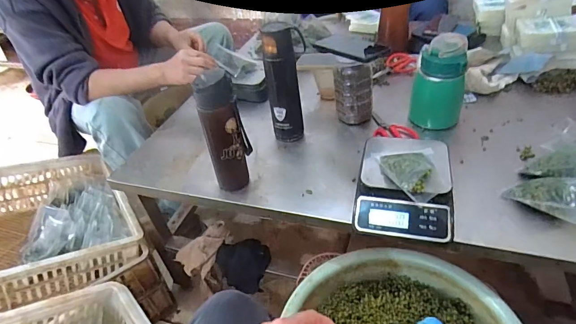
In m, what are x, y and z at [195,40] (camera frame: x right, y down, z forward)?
(-0.277, -0.365, 1.075)

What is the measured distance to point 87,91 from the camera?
91.3cm

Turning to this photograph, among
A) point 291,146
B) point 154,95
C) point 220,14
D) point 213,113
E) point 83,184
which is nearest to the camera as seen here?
point 213,113

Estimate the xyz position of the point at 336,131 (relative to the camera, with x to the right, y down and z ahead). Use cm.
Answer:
(11.2, -6.9, 82.5)

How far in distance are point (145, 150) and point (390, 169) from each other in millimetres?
557

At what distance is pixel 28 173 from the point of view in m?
1.054

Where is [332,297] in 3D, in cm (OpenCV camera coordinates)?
(8.2, 25.2, 66.7)

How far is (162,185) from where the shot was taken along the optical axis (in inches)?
29.48

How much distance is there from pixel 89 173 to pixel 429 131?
3.196 ft

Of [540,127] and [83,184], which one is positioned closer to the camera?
[540,127]

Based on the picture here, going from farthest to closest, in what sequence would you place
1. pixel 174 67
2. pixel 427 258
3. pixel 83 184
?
1. pixel 83 184
2. pixel 174 67
3. pixel 427 258

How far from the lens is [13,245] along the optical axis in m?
1.005

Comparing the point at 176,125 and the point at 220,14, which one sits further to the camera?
the point at 220,14

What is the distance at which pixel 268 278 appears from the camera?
104.4 centimetres

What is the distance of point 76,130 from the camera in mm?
1172

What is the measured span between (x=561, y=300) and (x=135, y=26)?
1432 millimetres

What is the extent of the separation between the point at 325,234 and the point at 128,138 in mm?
648

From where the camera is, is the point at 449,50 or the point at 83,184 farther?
the point at 83,184

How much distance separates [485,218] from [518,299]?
1.780 feet

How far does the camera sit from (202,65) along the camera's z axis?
877mm

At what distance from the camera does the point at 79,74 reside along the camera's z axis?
2.931 ft

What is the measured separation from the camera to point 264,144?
817 millimetres

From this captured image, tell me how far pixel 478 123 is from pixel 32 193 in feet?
3.997
